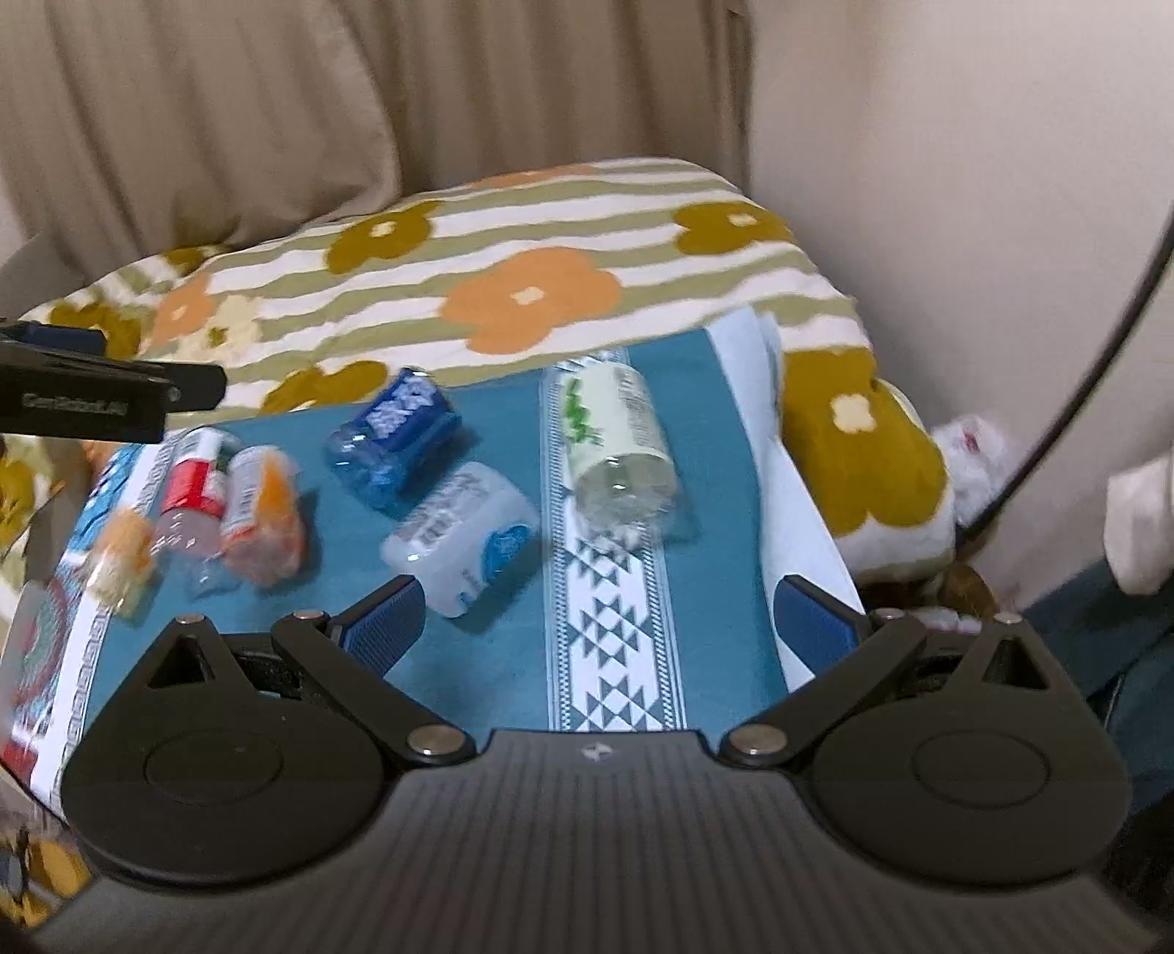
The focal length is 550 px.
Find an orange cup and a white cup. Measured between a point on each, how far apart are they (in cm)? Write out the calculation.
Orange cup: pixel (263, 514), depth ≈ 30.0 cm
White cup: pixel (461, 539), depth ≈ 27.4 cm
Difference in the image plane ≈ 14.1 cm
Depth difference = 30.0 - 27.4 = 2.6 cm
Straight-line distance = sqrt(difference in the image plane^2 + depth difference^2) = sqrt(14.1^2 + 2.6^2) = 14.3 cm
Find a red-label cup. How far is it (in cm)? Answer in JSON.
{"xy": [190, 498], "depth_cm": 31.1}
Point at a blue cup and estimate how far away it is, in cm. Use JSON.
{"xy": [399, 436], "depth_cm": 33.5}
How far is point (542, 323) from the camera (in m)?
0.782
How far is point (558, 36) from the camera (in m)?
1.030
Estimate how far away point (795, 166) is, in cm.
99.5
